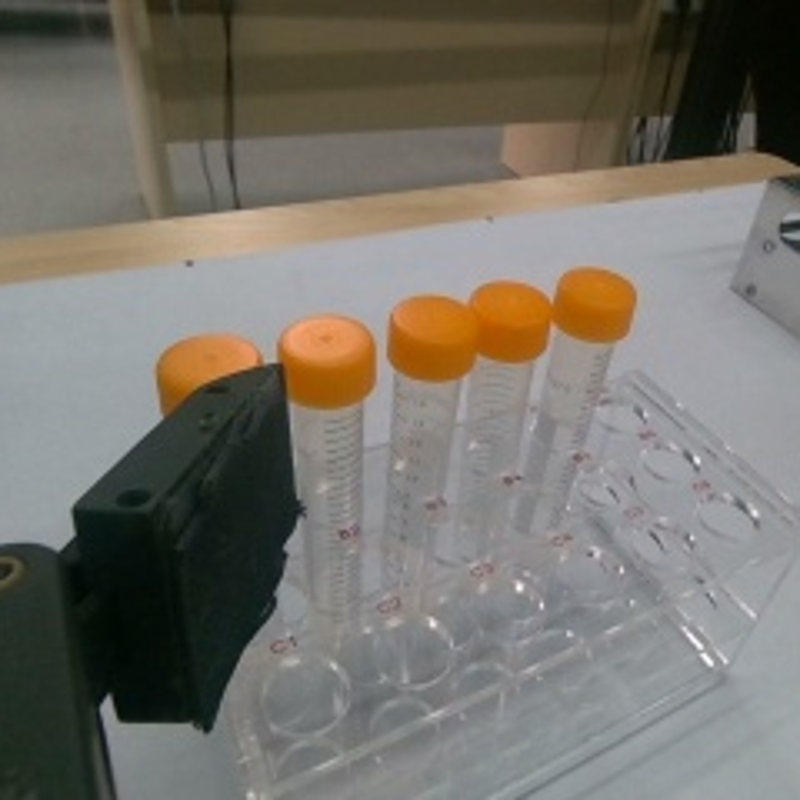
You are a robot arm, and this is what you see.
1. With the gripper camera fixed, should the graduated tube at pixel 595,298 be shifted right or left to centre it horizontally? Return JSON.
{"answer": "left"}
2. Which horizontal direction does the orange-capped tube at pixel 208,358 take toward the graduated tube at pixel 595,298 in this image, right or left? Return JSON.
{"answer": "right"}
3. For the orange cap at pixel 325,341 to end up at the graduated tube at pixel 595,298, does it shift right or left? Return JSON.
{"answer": "right"}
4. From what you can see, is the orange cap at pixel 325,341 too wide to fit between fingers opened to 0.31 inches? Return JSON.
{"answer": true}
